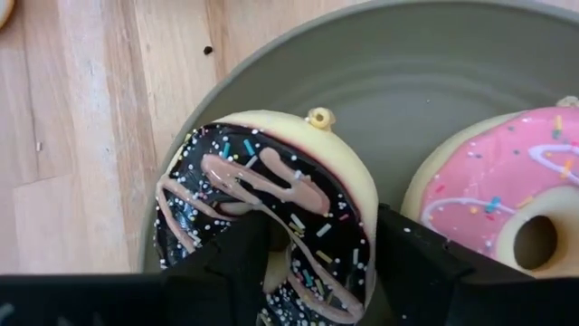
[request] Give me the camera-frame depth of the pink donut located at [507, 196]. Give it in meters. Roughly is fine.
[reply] Roughly 0.08 m from the viewpoint.
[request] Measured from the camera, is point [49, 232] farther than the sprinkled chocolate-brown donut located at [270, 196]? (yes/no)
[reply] yes
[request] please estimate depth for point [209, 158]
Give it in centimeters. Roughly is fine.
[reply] I'd say 9 cm.
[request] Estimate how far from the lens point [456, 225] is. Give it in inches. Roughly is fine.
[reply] Depth: 3 in.
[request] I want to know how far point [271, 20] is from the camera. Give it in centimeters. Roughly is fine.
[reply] I'd say 13 cm.
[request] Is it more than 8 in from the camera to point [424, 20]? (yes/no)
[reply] no
